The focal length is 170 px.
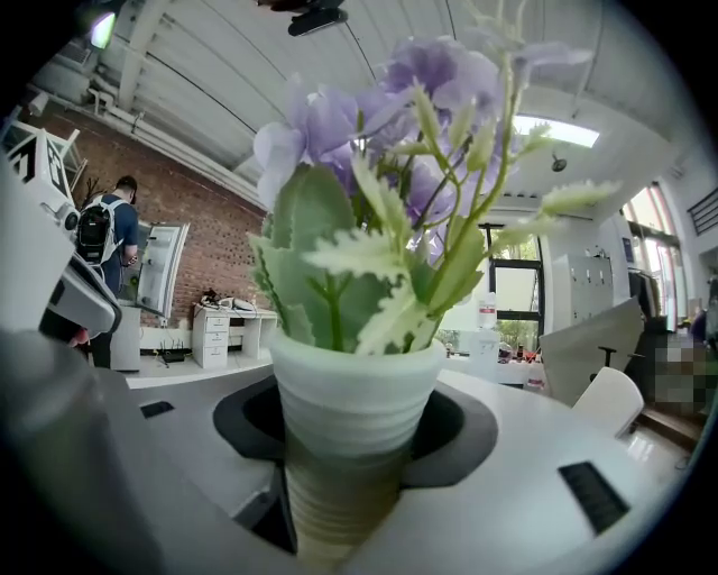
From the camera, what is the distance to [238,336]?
7.640 feet

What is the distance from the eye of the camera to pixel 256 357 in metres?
2.175

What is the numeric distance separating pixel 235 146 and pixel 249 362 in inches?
117.27

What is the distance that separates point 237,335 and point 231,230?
1.640 m

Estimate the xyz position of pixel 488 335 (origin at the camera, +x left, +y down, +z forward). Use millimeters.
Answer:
(-1507, 594, 1642)

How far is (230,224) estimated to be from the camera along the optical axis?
7.143 feet

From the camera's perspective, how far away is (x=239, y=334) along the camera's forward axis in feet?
7.706

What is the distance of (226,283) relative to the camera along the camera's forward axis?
7.242 ft

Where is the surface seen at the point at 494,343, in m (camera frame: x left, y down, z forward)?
(-1.569, 0.684, 1.598)

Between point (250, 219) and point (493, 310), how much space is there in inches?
148.44

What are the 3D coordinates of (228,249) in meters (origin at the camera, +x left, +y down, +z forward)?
(1.977, -0.517, 2.197)

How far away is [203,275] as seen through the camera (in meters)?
1.884

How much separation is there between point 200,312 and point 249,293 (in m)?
1.042

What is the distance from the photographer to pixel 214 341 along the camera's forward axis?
1.608m

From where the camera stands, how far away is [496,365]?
154.5 centimetres

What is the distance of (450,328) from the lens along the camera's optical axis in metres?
2.387
